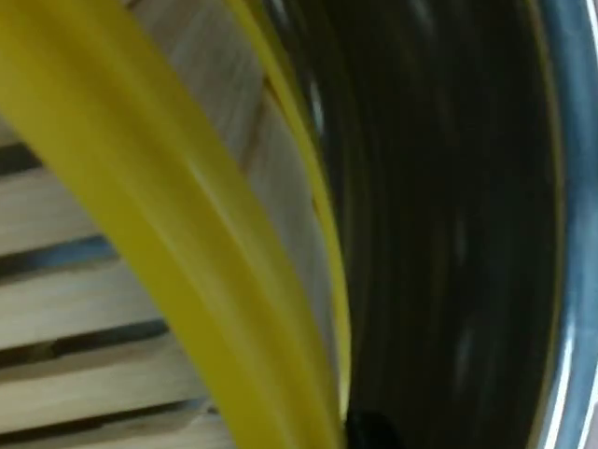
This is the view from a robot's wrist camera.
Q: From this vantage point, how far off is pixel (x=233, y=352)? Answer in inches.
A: About 2.7in.
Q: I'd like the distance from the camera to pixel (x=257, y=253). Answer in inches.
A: About 2.8in.
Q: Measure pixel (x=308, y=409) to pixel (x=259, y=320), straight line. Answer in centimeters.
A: About 1.0cm.
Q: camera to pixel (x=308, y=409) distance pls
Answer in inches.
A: About 2.9in.
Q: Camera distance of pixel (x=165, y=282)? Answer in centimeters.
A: About 6.6cm.
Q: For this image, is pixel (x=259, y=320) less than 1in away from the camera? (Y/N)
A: N.
